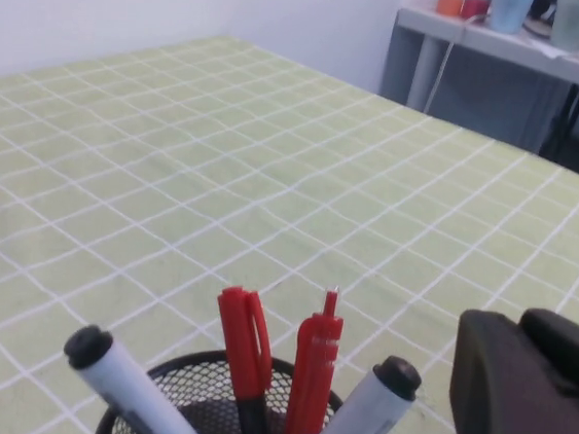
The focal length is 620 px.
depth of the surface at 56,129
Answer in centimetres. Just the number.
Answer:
59.1
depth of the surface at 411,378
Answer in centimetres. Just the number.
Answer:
19.2
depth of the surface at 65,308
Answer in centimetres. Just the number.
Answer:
38.6
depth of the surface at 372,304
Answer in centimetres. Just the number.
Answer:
43.6
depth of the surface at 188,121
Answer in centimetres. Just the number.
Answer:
65.0
